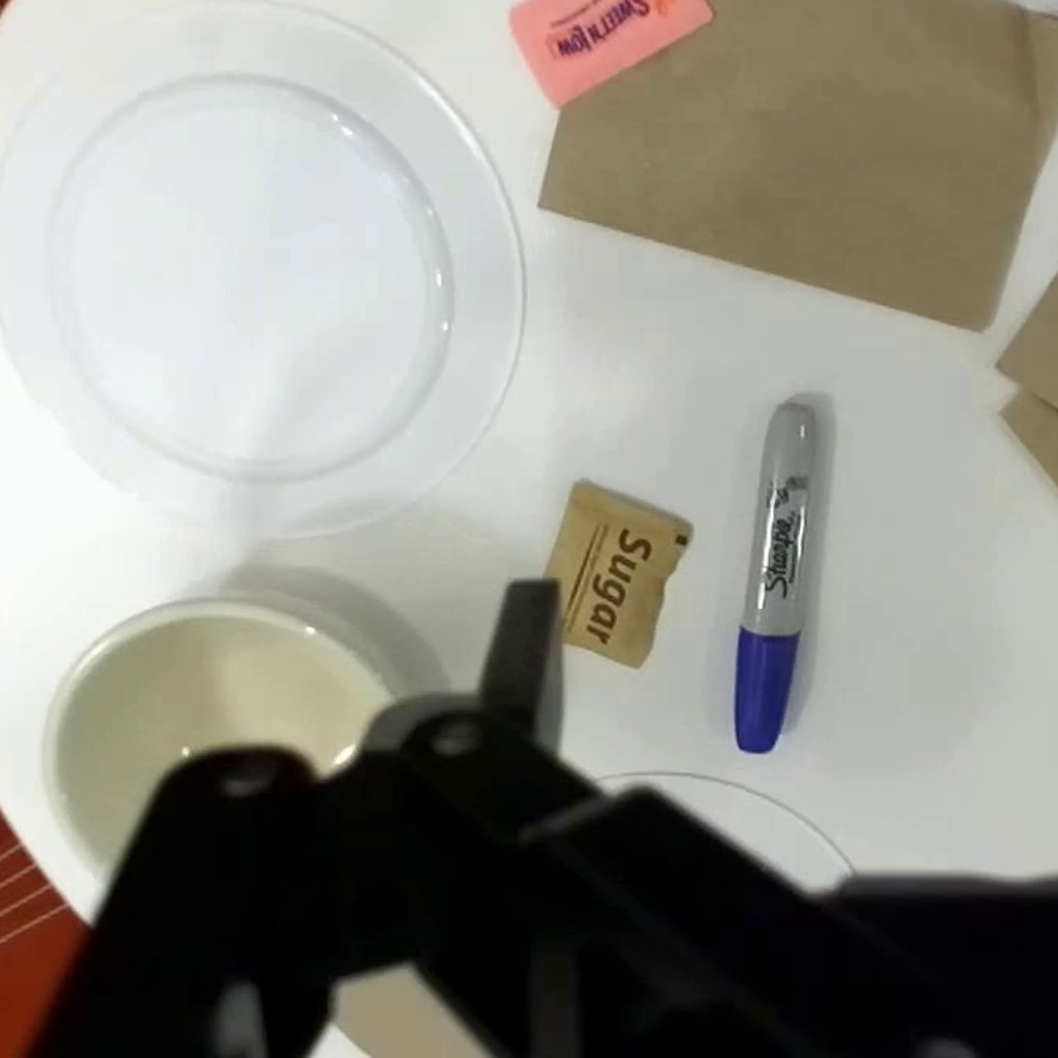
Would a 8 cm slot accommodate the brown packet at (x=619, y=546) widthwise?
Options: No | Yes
Yes
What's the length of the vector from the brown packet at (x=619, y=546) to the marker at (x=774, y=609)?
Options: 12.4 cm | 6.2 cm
6.2 cm
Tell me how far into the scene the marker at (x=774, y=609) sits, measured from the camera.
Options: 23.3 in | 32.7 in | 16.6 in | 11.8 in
16.6 in
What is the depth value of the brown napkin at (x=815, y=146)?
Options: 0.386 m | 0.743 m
0.386 m
